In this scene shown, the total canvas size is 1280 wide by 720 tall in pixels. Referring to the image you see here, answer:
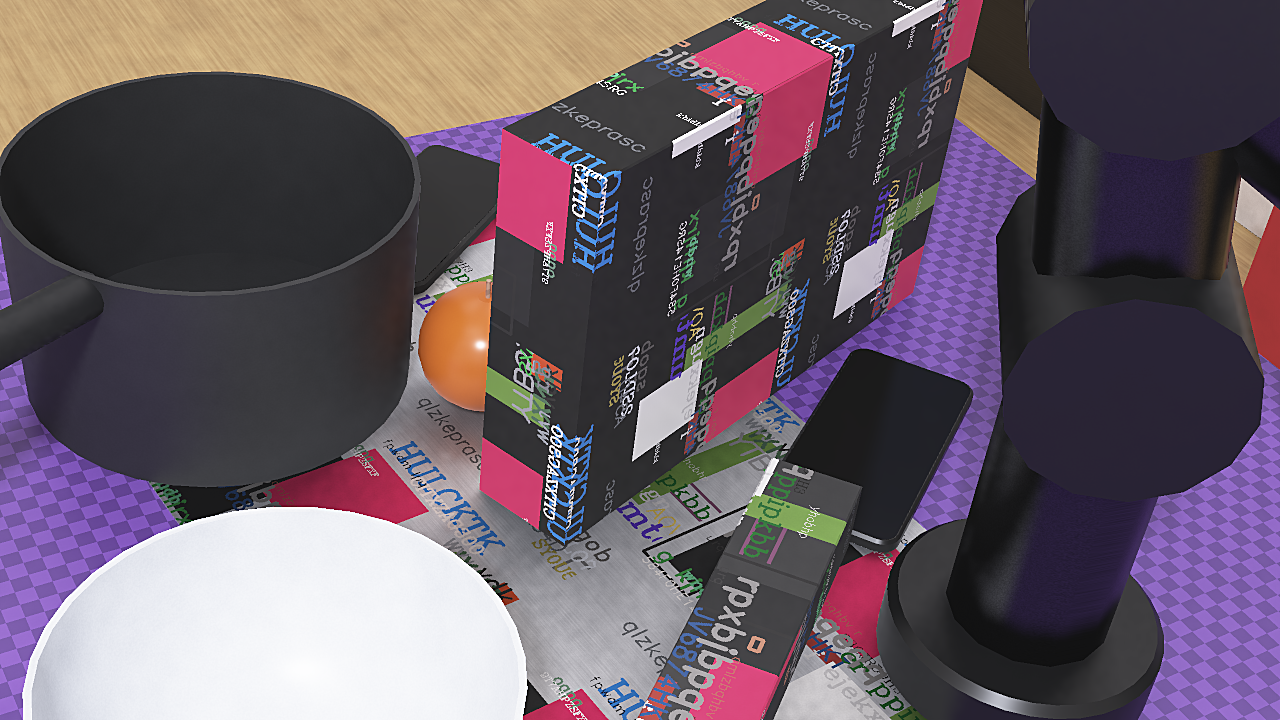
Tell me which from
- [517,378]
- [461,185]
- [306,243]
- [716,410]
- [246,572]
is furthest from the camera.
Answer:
[461,185]

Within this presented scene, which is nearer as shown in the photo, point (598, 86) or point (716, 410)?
point (598, 86)

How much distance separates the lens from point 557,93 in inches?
107.59

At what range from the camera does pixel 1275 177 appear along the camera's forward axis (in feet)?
2.061

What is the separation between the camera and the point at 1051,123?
0.639 meters

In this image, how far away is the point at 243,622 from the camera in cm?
74.4

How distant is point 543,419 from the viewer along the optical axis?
32.04 inches

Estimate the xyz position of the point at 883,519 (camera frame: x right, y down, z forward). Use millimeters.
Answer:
(119, 78, 873)

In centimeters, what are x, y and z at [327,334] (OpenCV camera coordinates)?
(-14.4, -1.2, 82.6)

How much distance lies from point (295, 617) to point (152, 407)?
0.138m

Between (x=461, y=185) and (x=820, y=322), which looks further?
(x=461, y=185)

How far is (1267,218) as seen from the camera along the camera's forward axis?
2.580 meters

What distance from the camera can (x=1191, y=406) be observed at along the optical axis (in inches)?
25.90

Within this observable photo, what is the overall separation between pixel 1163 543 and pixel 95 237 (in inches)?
22.67

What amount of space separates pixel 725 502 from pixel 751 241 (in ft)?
0.431

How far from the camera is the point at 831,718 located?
779 mm

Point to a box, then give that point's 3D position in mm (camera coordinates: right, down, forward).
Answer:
(705, 238), at (30, -55, 813)

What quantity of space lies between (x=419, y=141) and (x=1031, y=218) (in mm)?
513
